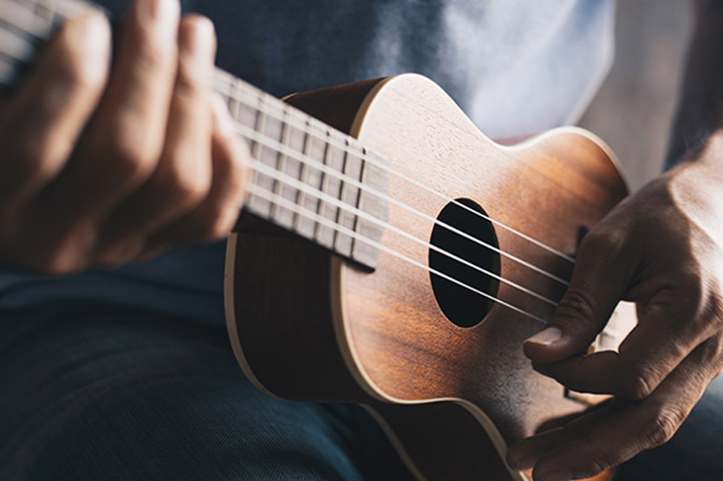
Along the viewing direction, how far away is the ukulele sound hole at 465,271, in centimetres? 42.8 centimetres
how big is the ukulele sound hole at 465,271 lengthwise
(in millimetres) 55 millimetres
